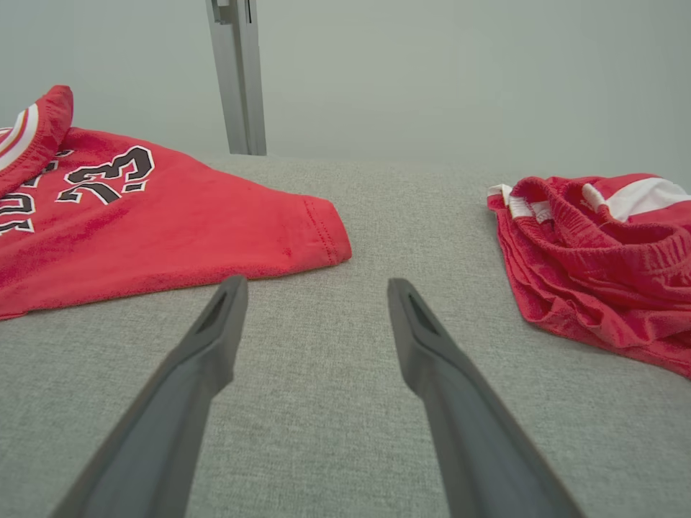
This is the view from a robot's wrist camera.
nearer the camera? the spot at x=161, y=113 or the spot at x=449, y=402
spot at x=449, y=402
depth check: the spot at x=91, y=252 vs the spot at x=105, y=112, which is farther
spot at x=105, y=112
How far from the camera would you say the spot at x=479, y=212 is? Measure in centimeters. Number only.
31.3
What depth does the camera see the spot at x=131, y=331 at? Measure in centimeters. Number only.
18.7
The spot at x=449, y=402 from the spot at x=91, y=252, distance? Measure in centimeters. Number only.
24.2
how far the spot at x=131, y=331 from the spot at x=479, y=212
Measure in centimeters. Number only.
27.4
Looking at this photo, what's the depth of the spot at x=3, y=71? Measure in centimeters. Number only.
58.2
